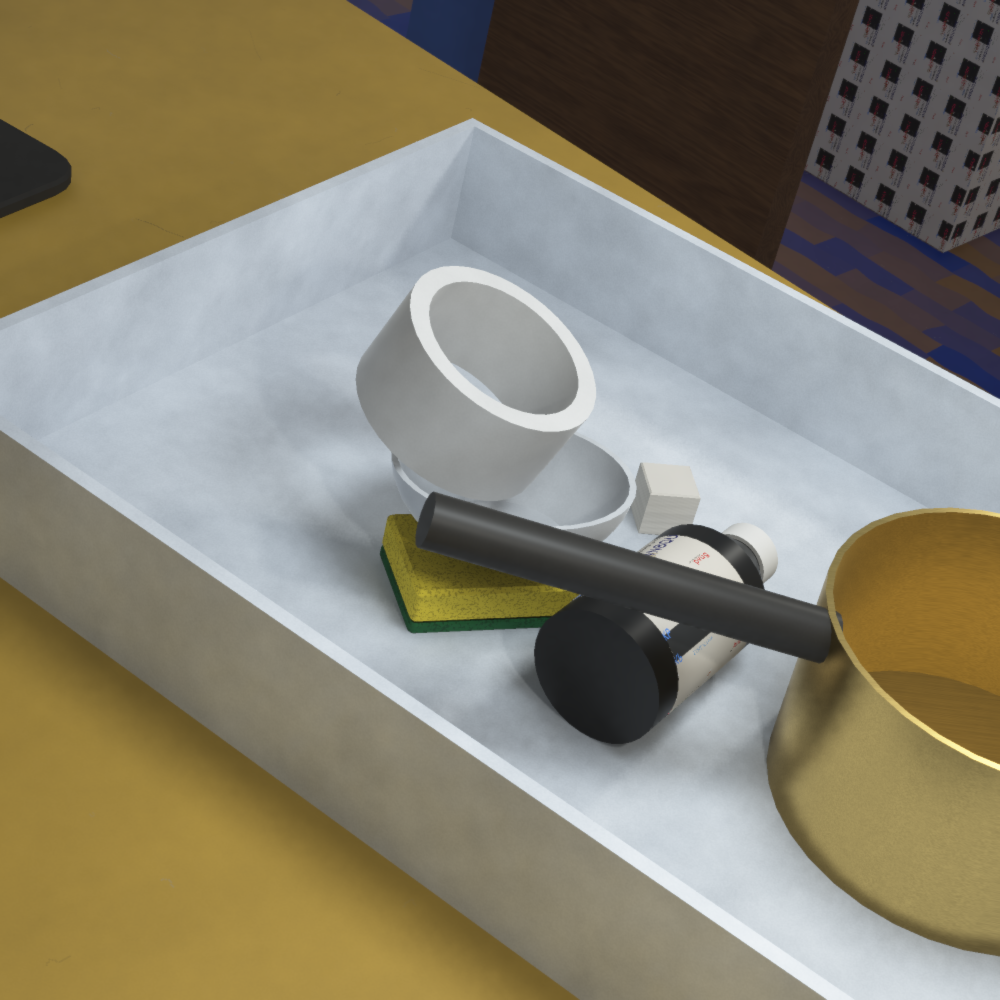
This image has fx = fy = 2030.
Prompt: Camera distance of the bottle near (639, 653)?
Response: It's roughly 82 cm from the lens.

Prompt: How far is the block near (664, 497) from where the picture was taken?
Response: I'd say 96 cm.

Prompt: What distance is pixel (424, 859) from the camera at?
Response: 77 cm or so.

Prompt: Is pixel (922, 311) further back in the scene than pixel (301, 220)? Answer yes or no.
Response: Yes

